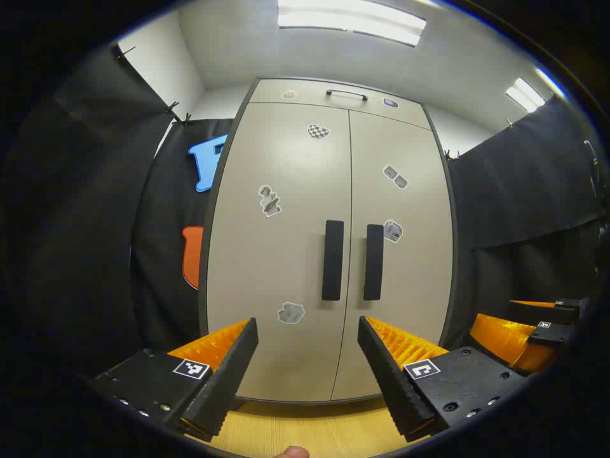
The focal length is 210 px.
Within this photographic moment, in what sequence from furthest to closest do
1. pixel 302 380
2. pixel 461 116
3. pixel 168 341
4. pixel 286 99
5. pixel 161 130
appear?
pixel 461 116 > pixel 161 130 > pixel 168 341 > pixel 286 99 > pixel 302 380

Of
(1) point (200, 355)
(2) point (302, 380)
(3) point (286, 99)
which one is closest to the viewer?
(1) point (200, 355)

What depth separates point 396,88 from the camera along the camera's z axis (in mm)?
1353

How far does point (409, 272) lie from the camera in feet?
1.10

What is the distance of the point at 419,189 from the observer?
0.36 metres

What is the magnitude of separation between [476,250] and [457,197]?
0.39m

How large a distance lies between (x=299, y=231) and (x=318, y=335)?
20.8 centimetres

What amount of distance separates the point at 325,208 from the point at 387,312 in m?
0.24

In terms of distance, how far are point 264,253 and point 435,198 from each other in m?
0.36

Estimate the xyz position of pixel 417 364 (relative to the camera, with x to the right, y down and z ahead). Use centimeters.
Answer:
(5.1, 7.1, 6.3)

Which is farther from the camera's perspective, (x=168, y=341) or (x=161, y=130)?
(x=161, y=130)

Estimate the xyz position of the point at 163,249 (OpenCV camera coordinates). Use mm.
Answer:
(-547, 84, 644)

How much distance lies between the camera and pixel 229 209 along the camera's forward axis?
12.98 inches

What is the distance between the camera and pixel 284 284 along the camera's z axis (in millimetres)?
319

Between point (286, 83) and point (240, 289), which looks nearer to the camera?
point (240, 289)

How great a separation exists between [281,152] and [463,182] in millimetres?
1182

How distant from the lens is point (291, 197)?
0.34 m

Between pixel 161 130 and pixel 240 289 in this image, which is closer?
pixel 240 289

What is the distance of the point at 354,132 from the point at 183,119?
941 millimetres

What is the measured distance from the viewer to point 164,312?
59.3 cm

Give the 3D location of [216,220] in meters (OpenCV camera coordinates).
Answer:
(-0.150, -0.017, 0.324)

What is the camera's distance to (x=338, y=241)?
306 millimetres

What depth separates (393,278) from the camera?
0.33 meters
